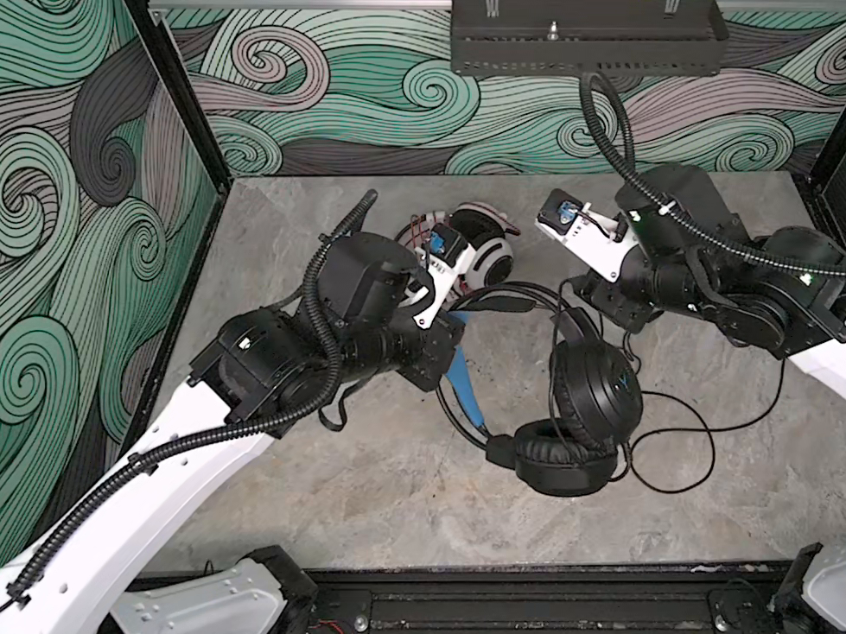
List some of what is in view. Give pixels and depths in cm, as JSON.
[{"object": "black base rail", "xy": [711, 614], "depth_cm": 75.2}]
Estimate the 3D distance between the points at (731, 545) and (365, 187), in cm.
86.0
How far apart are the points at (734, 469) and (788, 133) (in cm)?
67.5
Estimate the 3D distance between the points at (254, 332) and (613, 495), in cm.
59.9
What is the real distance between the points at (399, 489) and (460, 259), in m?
0.425
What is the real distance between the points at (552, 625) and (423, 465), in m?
0.255
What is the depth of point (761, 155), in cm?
127.1
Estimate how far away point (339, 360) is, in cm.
47.6
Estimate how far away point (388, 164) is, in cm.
126.0
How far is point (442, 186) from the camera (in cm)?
124.3
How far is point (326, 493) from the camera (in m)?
0.855
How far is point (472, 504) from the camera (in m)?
0.845
